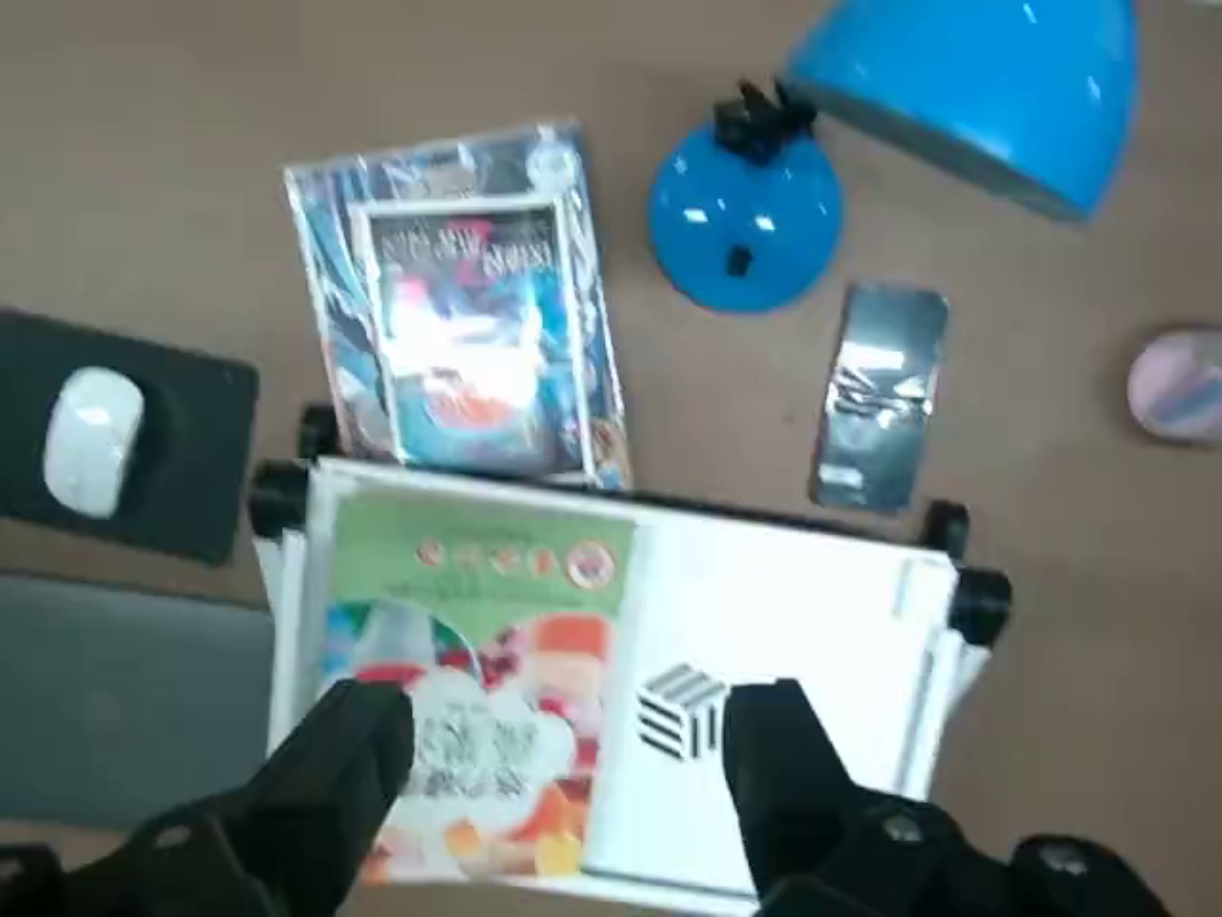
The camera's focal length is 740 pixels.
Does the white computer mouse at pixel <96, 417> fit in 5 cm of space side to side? No
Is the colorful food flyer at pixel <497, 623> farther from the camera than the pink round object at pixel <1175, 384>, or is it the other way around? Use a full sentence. When the colorful food flyer at pixel <497, 623> and the pink round object at pixel <1175, 384> are compared by camera distance, the farther is the pink round object.
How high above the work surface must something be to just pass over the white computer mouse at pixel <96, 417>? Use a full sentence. The top of the white computer mouse at pixel <96, 417> is 2.4 cm above the work surface.
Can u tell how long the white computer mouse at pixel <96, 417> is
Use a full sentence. At its longest, the white computer mouse at pixel <96, 417> measures roughly 11.1 cm.
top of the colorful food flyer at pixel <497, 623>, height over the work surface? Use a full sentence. The top of the colorful food flyer at pixel <497, 623> is 16.5 cm above the work surface.
